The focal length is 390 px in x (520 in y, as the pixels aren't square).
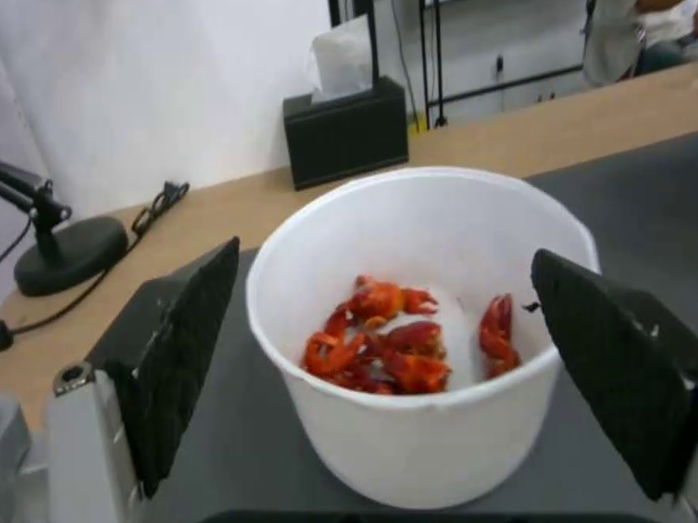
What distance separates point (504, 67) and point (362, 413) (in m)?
3.242

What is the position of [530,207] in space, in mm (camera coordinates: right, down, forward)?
(140, -32, 291)

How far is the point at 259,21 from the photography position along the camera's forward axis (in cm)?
66.6

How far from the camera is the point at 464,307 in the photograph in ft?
1.096

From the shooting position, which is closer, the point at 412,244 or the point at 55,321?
the point at 412,244

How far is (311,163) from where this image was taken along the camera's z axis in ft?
2.083

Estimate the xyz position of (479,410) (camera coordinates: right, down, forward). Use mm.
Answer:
(65, 55, 187)

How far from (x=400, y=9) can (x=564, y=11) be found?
1.307m

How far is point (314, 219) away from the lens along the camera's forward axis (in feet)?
1.147

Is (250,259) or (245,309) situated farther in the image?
(250,259)

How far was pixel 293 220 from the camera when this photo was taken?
0.338 meters

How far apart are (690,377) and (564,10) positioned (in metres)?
3.511

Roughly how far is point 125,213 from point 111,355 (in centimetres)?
73.3

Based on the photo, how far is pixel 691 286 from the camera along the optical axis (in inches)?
13.36

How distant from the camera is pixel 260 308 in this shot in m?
0.270

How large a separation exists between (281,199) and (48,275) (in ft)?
1.105

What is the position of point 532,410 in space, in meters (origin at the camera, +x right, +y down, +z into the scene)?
(0.102, 0.062, 0.210)

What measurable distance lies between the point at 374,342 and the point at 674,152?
527 mm

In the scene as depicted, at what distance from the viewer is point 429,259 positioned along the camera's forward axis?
0.356 m

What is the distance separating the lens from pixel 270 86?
27.75 inches

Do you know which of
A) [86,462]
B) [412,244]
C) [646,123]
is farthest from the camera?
[646,123]

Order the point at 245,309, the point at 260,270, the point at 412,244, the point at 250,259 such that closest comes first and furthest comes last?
the point at 260,270 → the point at 412,244 → the point at 245,309 → the point at 250,259
